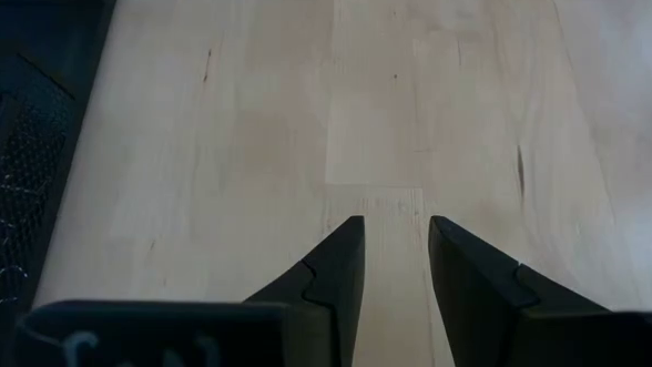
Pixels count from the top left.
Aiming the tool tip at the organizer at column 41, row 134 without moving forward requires 14.4 cm to the left and 1.8 cm up.
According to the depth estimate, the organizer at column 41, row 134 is 15.1 cm from the camera.
